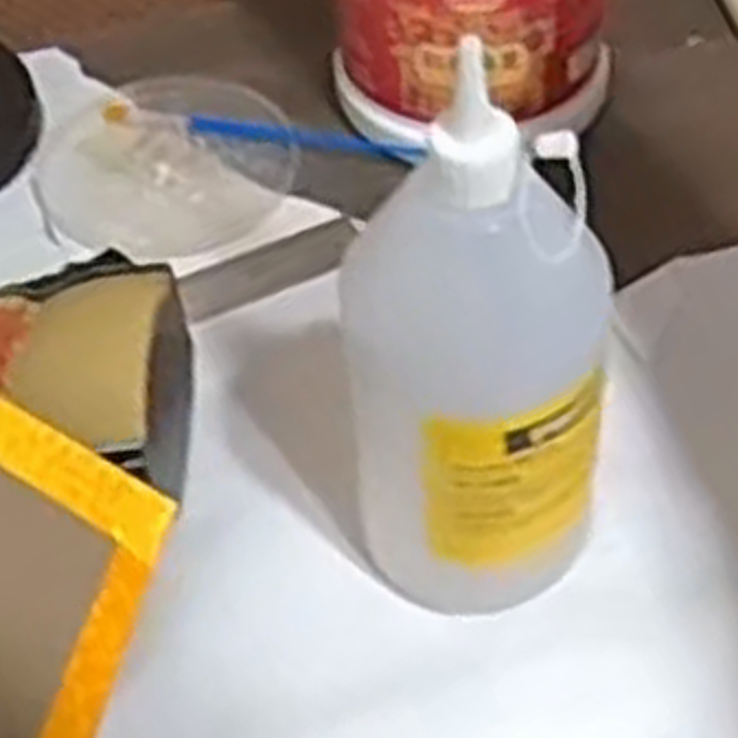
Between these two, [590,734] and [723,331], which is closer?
[590,734]

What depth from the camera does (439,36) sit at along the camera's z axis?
1.914 feet

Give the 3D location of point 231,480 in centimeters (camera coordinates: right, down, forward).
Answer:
(-4.6, 3.7, 53.3)

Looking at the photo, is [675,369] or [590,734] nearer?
[590,734]

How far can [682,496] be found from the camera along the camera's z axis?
51.0 cm

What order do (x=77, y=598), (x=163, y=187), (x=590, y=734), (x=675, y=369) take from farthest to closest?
(x=163, y=187), (x=675, y=369), (x=590, y=734), (x=77, y=598)

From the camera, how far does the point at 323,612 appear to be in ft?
1.657

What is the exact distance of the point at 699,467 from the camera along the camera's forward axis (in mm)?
520

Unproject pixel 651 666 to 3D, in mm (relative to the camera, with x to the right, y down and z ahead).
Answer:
(86, 90, 479)

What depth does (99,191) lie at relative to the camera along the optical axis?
63.7 cm

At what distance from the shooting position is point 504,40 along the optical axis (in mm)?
583

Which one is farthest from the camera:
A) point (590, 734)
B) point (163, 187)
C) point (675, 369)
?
point (163, 187)

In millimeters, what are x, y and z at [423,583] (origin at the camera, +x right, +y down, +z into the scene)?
(18, 68, 501)

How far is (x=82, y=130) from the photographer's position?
0.665 m

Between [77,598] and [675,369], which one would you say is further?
[675,369]

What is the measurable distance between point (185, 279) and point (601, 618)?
20.9 cm

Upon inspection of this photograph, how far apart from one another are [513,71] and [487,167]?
0.212 metres

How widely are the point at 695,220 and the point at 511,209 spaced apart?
0.757 ft

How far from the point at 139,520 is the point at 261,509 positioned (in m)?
0.216

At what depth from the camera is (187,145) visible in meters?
0.649

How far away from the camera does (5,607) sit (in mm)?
280

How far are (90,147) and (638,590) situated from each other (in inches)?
12.06

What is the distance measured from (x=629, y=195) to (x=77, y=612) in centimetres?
38.9
